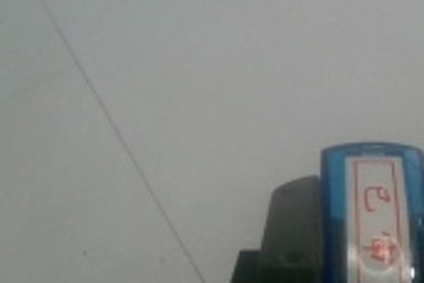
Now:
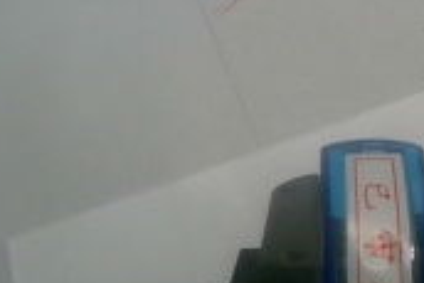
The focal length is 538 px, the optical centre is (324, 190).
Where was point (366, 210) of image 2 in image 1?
moved
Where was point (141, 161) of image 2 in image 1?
out of view
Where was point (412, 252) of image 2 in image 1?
moved
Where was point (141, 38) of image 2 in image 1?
out of view
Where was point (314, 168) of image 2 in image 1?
out of view
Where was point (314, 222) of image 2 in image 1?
on the gripper
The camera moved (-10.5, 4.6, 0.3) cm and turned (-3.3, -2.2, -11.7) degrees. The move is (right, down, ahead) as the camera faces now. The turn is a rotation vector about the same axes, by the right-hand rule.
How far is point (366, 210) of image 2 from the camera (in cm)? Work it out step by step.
In image 1: it moved, so can't triangulate
Estimated depth ≈ 8.7 cm
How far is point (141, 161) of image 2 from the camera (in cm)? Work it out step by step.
In image 1: out of view, so can't triangulate
Estimated depth ≈ 15.7 cm
